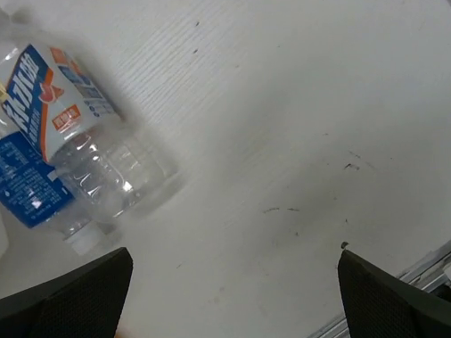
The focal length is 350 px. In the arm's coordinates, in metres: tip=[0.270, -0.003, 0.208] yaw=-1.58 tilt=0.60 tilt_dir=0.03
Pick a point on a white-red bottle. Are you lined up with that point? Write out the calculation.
White-red bottle: pixel (61, 113)
Where the gripper would land if lowered vertically: (247, 176)
Gap right in the image ≈ -0.138 m
Gap up in the image ≈ 0.058 m
Image right, in the arm's axes = (cos(yaw), sin(yaw)) = (cos(-1.58), sin(-1.58)) = (-0.009, -1.000)
Image up, in the arm's axes = (-sin(yaw), cos(yaw)) = (1.000, -0.009)
Move = gap right * image right + gap up * image up = -0.138 * (-0.009, -1.000) + 0.058 * (1.000, -0.009) = (0.059, 0.137) m
New position = tip + move = (0.270, -0.003) + (0.059, 0.137) = (0.329, 0.134) m
Length of the move = sqrt(0.059^2 + 0.137^2) = 0.149 m
Lined up (within 0.02 m)? 0.149 >= 0.02, so no
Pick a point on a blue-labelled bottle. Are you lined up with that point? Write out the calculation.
Blue-labelled bottle: pixel (16, 180)
Where the gripper would land if lowered vertically: (247, 176)
Gap right in the image ≈ -0.184 m
Gap up in the image ≈ 0.006 m
Image right, in the arm's axes = (cos(yaw), sin(yaw)) = (cos(-1.58), sin(-1.58)) = (-0.009, -1.000)
Image up, in the arm's axes = (-sin(yaw), cos(yaw)) = (1.000, -0.009)
Move = gap right * image right + gap up * image up = -0.184 * (-0.009, -1.000) + 0.006 * (1.000, -0.009) = (0.008, 0.184) m
New position = tip + move = (0.270, -0.003) + (0.008, 0.184) = (0.278, 0.181) m
Length of the move = sqrt(0.008^2 + 0.184^2) = 0.184 m
Lined up (within 0.02 m)? 0.184 >= 0.02, so no
